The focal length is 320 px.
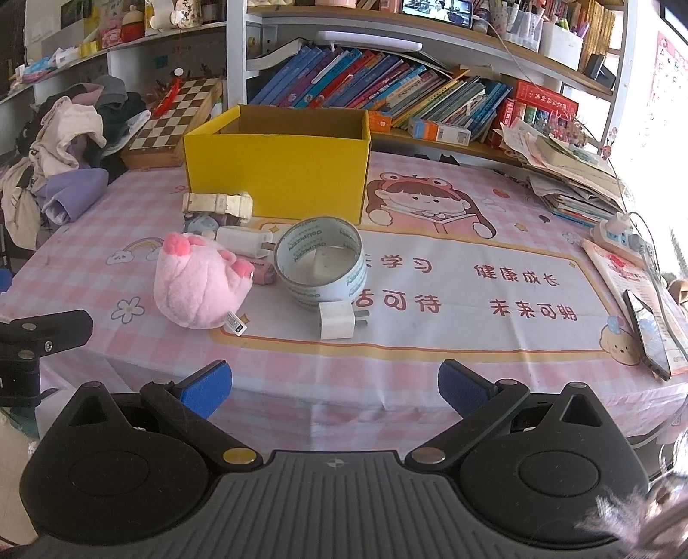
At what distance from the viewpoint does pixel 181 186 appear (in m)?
0.489

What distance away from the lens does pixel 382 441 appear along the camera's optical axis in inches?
10.06

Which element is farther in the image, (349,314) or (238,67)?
(238,67)

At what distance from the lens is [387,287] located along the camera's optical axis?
0.333 m

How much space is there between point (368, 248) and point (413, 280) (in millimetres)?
70

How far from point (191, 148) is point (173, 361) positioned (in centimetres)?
26.8

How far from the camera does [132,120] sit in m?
0.561

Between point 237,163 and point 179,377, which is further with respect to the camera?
point 237,163

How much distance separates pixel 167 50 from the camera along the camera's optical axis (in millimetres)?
729

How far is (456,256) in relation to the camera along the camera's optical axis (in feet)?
1.273

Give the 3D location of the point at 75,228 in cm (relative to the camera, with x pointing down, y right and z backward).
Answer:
(-9.4, -41.4, -38.9)

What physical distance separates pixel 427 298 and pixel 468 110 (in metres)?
0.600

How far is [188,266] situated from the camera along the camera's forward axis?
0.230 meters

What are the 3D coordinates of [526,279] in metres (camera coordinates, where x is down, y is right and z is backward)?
(-0.009, 0.252, -0.365)

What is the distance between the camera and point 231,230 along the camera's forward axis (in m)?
0.328

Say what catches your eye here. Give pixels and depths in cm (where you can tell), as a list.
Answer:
- phone [648, 336]
- pink plush pig [195, 282]: 23.1 cm

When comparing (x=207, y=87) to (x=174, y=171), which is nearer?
(x=174, y=171)

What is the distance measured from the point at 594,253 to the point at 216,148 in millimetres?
606
